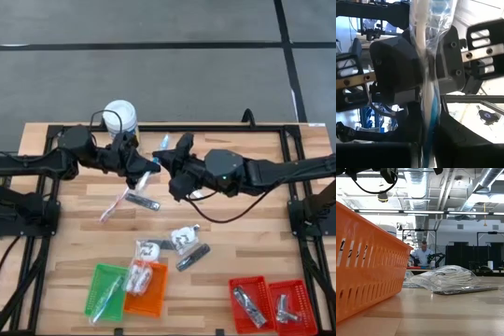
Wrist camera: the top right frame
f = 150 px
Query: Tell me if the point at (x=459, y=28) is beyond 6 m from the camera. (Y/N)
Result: N
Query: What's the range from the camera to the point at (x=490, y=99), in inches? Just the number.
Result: 30.3
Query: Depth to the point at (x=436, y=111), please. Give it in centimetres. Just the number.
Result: 8.1
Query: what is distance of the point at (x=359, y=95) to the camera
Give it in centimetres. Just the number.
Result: 16.0
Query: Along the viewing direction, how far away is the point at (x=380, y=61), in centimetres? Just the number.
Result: 13.0
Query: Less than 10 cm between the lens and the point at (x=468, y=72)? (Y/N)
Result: N
